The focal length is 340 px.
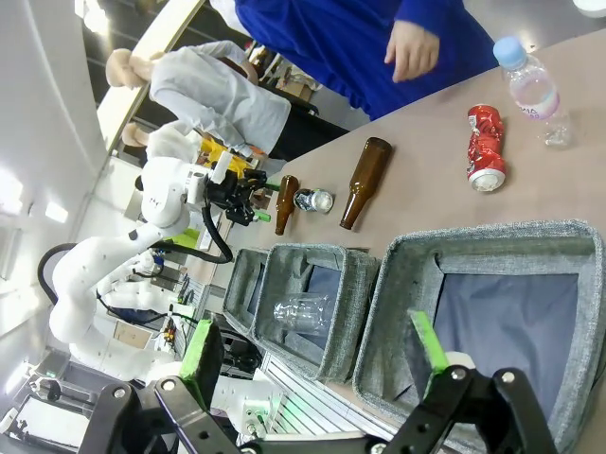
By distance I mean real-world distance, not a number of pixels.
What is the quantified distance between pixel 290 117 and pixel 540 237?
4.139ft

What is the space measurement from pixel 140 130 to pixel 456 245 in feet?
8.44

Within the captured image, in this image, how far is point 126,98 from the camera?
486.8 cm

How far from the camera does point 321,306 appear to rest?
0.68 meters

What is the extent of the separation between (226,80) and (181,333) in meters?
1.76

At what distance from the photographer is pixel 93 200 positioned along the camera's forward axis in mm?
5250

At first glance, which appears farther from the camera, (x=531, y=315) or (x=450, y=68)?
(x=450, y=68)

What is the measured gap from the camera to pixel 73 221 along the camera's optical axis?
4566 millimetres

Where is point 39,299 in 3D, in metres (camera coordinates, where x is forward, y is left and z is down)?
(3.632, 3.579, 0.901)

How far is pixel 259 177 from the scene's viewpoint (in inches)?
33.42

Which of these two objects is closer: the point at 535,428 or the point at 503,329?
the point at 535,428

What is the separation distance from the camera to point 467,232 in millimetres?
344

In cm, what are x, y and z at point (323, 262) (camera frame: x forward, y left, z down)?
(72.6, -4.3, 6.2)

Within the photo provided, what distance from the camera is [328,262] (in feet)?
2.30

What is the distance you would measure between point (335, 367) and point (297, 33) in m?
0.66

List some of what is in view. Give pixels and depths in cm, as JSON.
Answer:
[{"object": "red can", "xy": [485, 146], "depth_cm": 41.9}]

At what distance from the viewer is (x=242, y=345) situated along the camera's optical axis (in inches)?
103.87

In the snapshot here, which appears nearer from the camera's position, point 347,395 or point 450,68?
point 347,395
